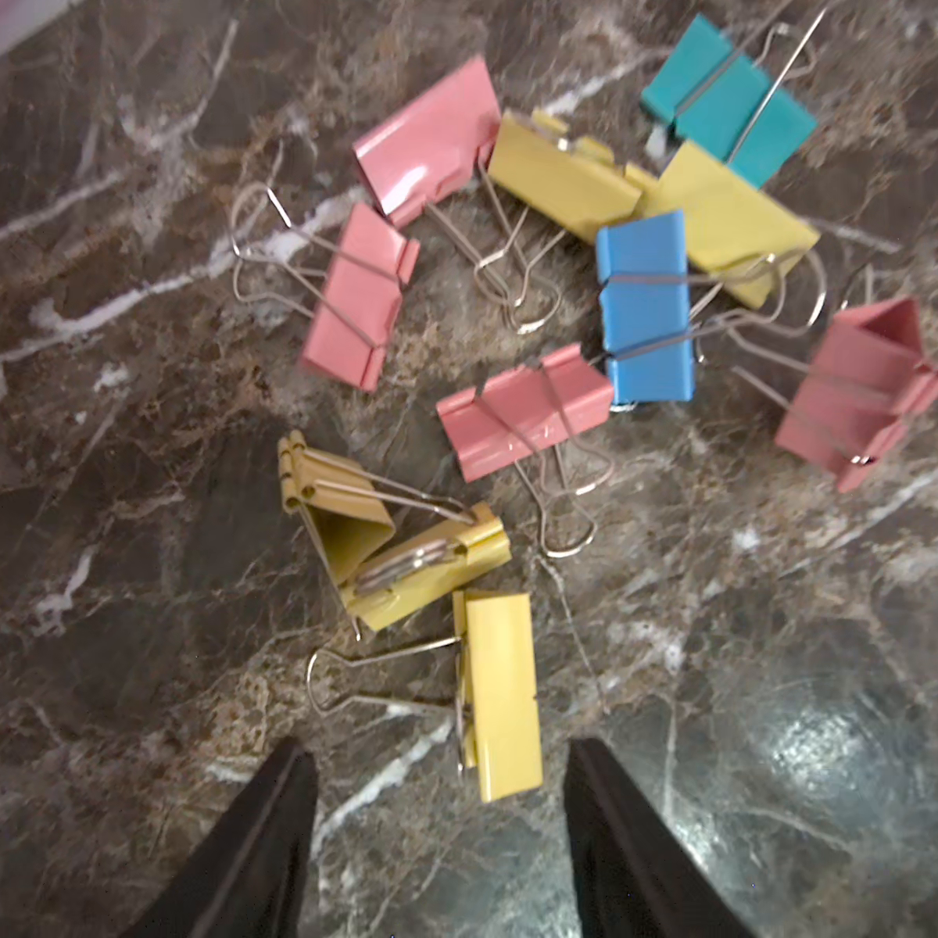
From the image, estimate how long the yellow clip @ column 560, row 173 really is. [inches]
about 1.9 inches
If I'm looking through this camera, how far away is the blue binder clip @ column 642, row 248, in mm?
about 154 millimeters
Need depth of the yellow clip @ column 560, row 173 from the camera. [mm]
about 161 millimeters
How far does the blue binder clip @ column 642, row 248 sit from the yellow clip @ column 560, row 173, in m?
about 0.034 meters
